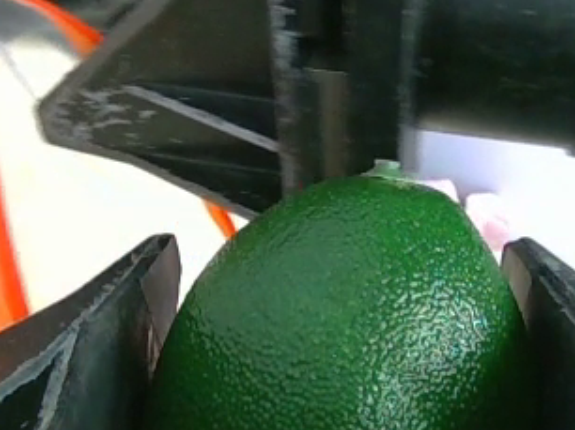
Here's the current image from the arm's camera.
Input: Give the depth of the surface at (284, 226) relative to the camera. Use mm. Tell me briefly.
Output: Looks like 109 millimetres.
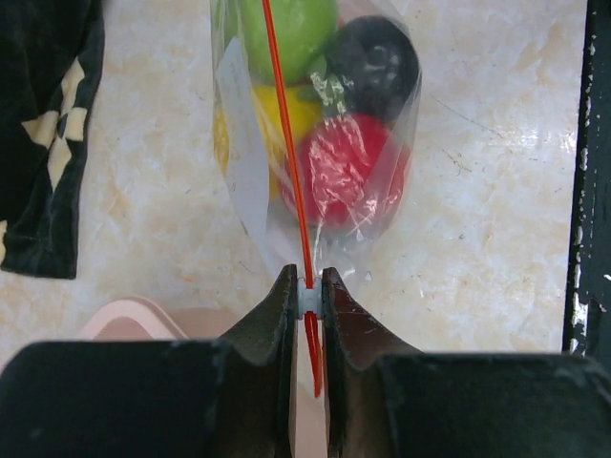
Input: Give the depth of the surface at (429, 322) relative to the camera. Use mm. Tell me briefly.
Output: Looks like 330 millimetres.
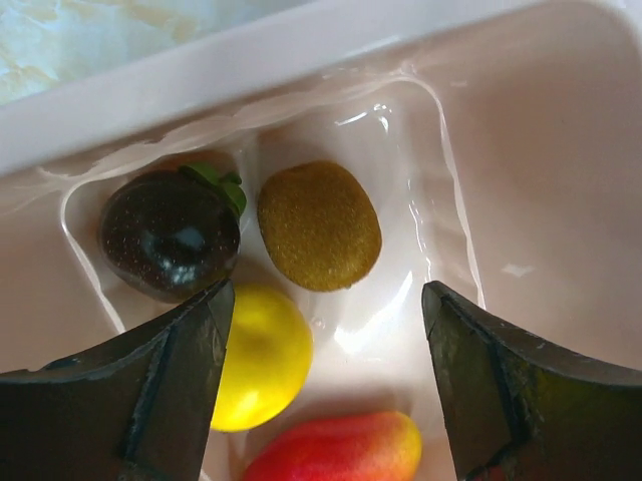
Input: Give the depth of the surface at (163, 227) relative to the camera. Use mm. Tell me briefly.
Output: Looks like 167 millimetres.
